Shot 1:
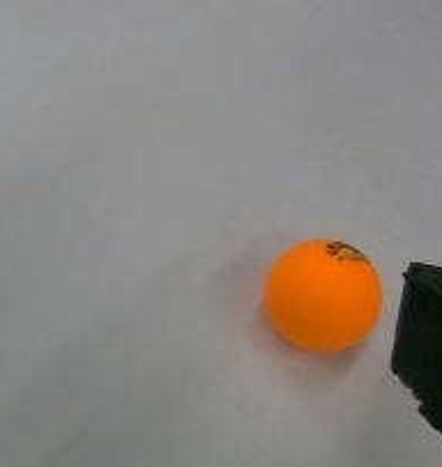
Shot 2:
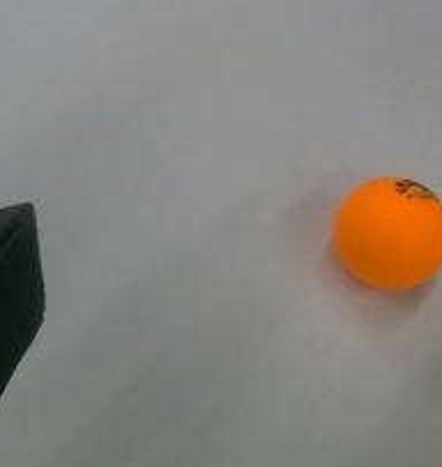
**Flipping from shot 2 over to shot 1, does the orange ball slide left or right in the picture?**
Left.

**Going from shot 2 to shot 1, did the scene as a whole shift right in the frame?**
No.

